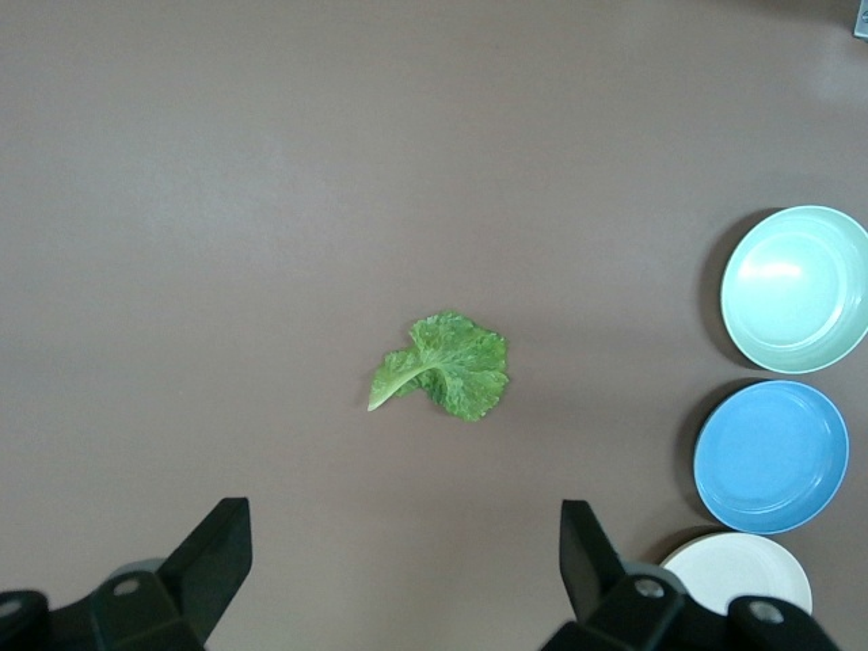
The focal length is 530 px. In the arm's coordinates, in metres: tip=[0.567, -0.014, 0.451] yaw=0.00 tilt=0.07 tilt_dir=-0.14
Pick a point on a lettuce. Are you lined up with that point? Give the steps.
Lettuce: at (453, 360)
Spot straight below the gripper: (404, 347)
Error right in the image ≈ 0.056 m
Error up in the image ≈ -0.014 m
Image right, in the arm's axes = (cos(yaw), sin(yaw)) = (cos(0.00), sin(0.00)) = (1.000, 0.000)
Image up, in the arm's axes = (-sin(yaw), cos(yaw)) = (0.000, 1.000)
Move = error right × image right + error up × image up = 0.056 × (1.000, 0.000) + (-0.014) × (0.000, 1.000) = (0.056, -0.014) m
Goal = tip + move = (0.567, -0.014) + (0.056, -0.014) = (0.623, -0.028) m
Distance to move = √(0.056² + (-0.014)²) = 0.058 m
Lined up (within 0.02 m)? 0.058 ≥ 0.02, so no
